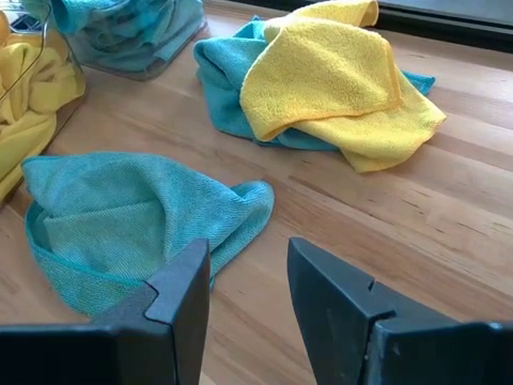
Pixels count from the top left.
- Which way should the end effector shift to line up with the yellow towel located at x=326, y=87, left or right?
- Looks like right.
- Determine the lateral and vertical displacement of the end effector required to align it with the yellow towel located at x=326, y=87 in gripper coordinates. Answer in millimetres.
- To center the yellow towel located at x=326, y=87 on the tool axis, the gripper moves 85 mm to the right and 35 mm up.
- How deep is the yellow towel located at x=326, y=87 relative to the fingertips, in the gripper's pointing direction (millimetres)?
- About 231 mm along the axis.
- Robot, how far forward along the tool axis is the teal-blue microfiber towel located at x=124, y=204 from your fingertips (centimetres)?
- 20.5 cm along the approach axis.
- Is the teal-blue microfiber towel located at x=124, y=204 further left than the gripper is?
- yes
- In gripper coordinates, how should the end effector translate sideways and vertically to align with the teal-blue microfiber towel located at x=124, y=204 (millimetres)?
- Shift 101 mm to the left and 69 mm down.
